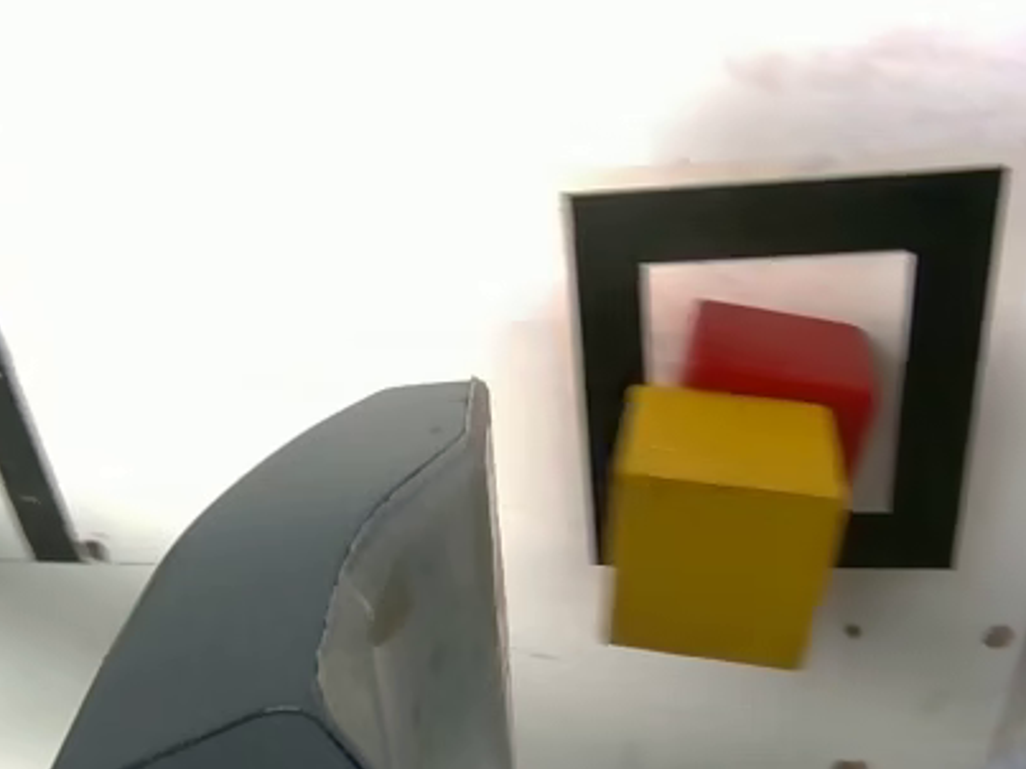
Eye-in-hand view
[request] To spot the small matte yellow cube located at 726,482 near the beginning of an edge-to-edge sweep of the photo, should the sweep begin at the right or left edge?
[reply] right
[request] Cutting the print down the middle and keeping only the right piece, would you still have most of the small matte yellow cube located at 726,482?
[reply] yes
